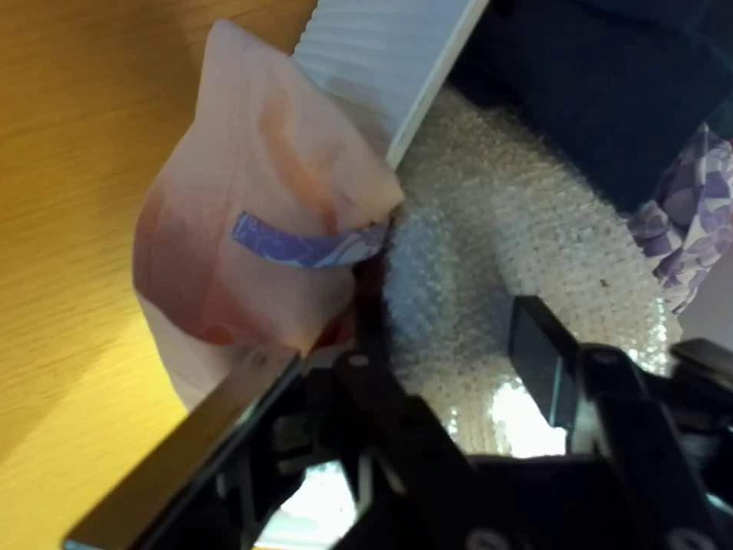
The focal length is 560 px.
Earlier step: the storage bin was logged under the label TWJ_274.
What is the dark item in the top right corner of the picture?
A navy cloth
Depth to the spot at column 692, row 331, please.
The camera is 0.351 meters from the spot at column 692, row 331.
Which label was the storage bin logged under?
TWJ_274
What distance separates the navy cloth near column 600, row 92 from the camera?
It's about 0.177 meters away.
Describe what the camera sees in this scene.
A black gripper reaches over a pile of fabric-like items on a light wooden surface. There is a pink cloth with a purple patterned strip, a shiny whitish textured item, a dark navy cloth and a purple and white patterned fabric. A white ridged object sticks in from the top.
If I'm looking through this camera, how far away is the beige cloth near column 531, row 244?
Its depth is about 0.177 meters.
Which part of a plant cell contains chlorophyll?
The chloroplast
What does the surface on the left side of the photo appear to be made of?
Wood
